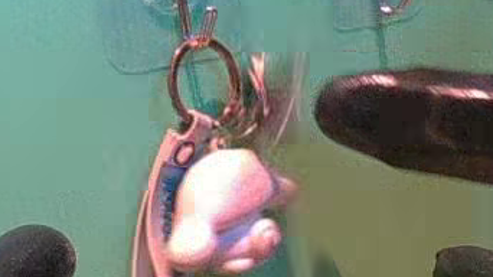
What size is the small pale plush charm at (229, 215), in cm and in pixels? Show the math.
Physical span ≈ 3.8 cm
Opposite edges: (212, 270), (250, 150)
Apparent span = √((250 − 212)² + (270 − 150)²) = 126 px
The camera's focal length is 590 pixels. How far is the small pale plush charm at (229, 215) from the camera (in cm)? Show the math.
Depth = focal length × physical span / apparent span = 590 × 3.8 / 126 = 17.8 cm
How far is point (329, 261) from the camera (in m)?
0.226
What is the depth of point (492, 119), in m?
0.136
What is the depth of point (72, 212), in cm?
16.7
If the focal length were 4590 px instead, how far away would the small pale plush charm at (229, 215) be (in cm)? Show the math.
Depth = focal length × physical span / apparent span = 4590 × 3.8 / 126 = 138.4 cm
